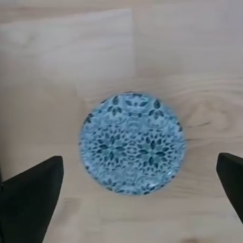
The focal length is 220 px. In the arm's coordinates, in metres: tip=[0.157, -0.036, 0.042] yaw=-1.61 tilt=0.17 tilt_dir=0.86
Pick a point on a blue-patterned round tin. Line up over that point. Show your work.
Blue-patterned round tin: at (131, 143)
Where the gripper would land: (140, 149)
Gap right in the image ≈ -0.005 m
Gap up in the image ≈ 0.003 m
Image right, in the arm's axes = (cos(yaw), sin(yaw)) = (cos(-1.61), sin(-1.61)) = (-0.039, -0.999)
Image up, in the arm's axes = (-sin(yaw), cos(yaw)) = (0.999, -0.039)
Move = gap right × image right + gap up × image up = -0.005 × (-0.039, -0.999) + 0.003 × (0.999, -0.039) = (0.003, 0.005) m
New position = tip + move = (0.157, -0.036) + (0.003, 0.005) = (0.160, -0.031) m
Distance to move = √(0.003² + 0.005²) = 0.006 m
Lined up already (within 0.02 m)? 0.006 < 0.02, so yes
